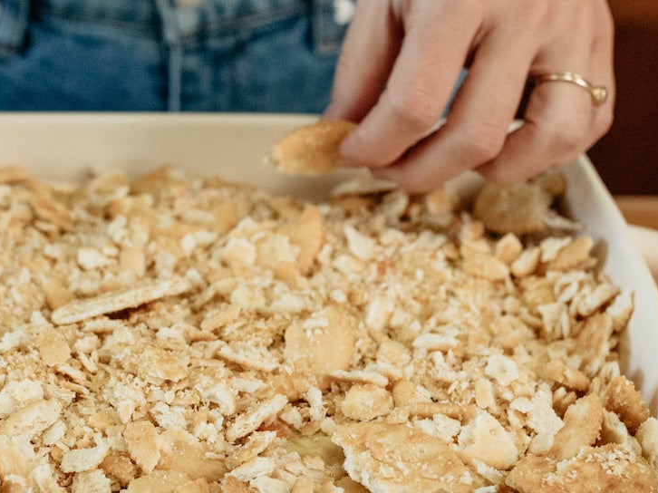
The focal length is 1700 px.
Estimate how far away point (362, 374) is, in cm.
48.3
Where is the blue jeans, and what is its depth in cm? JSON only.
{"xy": [149, 17], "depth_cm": 69.0}
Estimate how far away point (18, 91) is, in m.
0.710
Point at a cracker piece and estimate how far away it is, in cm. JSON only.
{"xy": [404, 461], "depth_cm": 44.5}
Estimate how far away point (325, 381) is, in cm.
48.8
